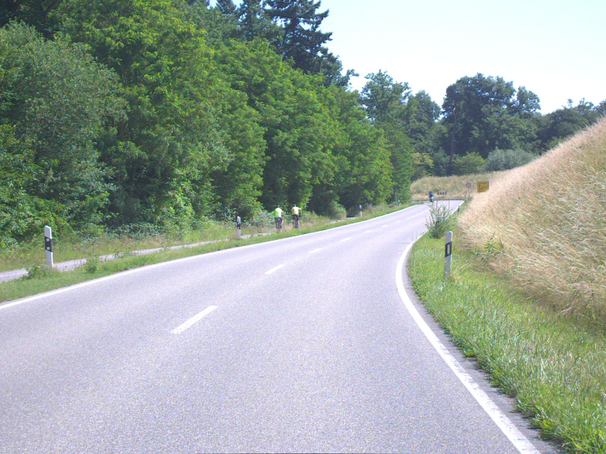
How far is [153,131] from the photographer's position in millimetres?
57970

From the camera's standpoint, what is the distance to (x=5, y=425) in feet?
28.9

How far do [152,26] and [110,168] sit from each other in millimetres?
7673

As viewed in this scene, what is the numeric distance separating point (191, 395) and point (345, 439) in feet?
7.43

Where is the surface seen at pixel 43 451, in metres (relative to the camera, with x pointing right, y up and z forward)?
(-1.58, -1.36, 7.90)

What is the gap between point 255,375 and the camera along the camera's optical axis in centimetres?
1162

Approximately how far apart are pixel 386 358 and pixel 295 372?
5.01 ft

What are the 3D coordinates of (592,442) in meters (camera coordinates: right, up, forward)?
(1.74, -1.29, 7.83)

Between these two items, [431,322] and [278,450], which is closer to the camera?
[278,450]

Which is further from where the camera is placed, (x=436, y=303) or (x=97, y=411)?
(x=436, y=303)

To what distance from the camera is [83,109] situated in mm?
50115

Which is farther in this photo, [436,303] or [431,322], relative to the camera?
[436,303]

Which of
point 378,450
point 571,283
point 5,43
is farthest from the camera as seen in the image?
point 5,43

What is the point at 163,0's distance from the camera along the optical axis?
5855 cm

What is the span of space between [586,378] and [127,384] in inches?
147

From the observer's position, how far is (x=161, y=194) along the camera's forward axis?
60.0 meters

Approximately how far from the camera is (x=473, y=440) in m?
8.51

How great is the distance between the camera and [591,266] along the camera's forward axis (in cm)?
1895

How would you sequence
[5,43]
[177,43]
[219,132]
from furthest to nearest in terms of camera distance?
1. [219,132]
2. [177,43]
3. [5,43]

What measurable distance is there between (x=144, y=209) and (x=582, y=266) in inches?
1576

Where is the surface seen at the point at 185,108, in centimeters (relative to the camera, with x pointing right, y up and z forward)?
(-517, 522, 5706)

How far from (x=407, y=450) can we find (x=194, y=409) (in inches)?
83.3

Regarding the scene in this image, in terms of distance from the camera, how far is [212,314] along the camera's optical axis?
17.6 m
